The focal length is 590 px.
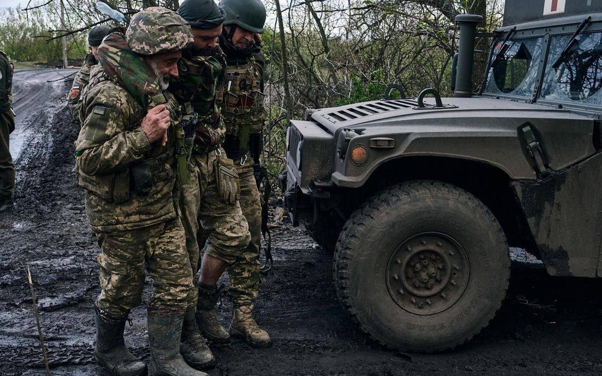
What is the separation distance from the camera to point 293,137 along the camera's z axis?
4.00m

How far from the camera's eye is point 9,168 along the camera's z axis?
21.1 ft

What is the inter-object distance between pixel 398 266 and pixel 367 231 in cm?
29

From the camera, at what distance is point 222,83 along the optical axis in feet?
10.8

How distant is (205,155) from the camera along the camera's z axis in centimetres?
322

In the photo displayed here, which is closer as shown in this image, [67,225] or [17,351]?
[17,351]

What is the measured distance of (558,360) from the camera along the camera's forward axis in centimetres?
319

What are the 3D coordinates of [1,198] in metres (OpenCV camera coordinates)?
(-3.17, 0.11, 6.25)

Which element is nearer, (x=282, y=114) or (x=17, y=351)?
(x=17, y=351)

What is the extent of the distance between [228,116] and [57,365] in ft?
5.54

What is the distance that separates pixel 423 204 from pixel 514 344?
1.02m

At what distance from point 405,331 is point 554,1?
2.33m

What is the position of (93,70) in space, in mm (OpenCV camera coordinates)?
(-1011, -574, 2873)

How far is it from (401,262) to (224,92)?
145cm

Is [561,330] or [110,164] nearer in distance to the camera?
[110,164]

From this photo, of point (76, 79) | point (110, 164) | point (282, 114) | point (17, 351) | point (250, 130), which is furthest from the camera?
point (282, 114)

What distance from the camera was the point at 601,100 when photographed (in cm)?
329

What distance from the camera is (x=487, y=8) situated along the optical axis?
26.7ft

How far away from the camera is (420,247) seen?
3197mm

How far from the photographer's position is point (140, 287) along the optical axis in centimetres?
295

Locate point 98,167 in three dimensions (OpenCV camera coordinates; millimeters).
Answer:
(-893, -91, 2594)

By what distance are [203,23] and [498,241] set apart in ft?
6.34

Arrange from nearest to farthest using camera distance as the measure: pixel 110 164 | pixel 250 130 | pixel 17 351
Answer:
pixel 110 164 → pixel 17 351 → pixel 250 130
